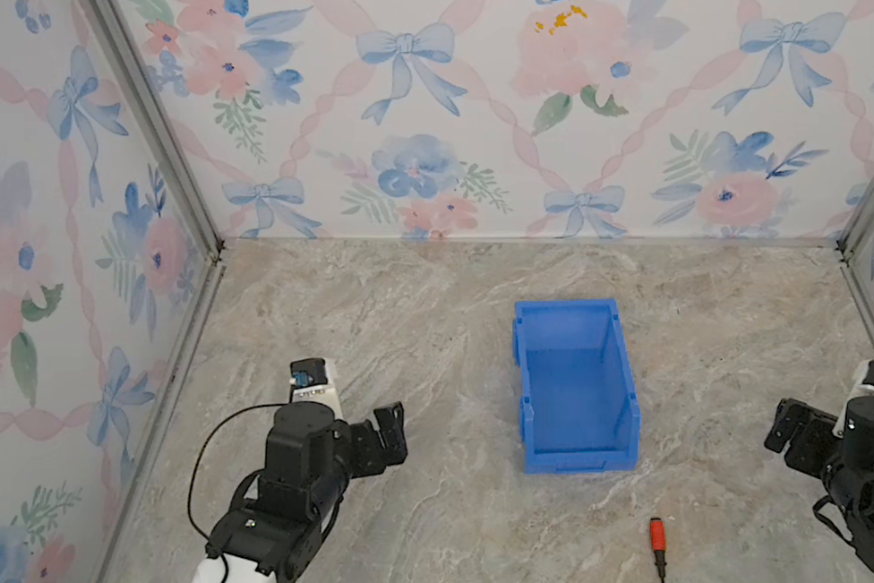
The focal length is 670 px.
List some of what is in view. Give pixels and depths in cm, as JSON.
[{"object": "blue plastic bin", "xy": [577, 393], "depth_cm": 104.7}]
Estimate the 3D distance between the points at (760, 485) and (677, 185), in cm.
52.1
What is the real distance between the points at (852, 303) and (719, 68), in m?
0.465
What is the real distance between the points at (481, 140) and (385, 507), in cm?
59.2
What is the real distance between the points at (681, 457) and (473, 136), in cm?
59.5
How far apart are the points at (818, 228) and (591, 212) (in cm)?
42.9
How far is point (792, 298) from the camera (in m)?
1.146
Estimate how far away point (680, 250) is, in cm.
121.7
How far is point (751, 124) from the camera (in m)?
1.068
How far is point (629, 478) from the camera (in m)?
0.936
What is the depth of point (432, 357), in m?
1.074
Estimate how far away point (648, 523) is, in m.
0.895
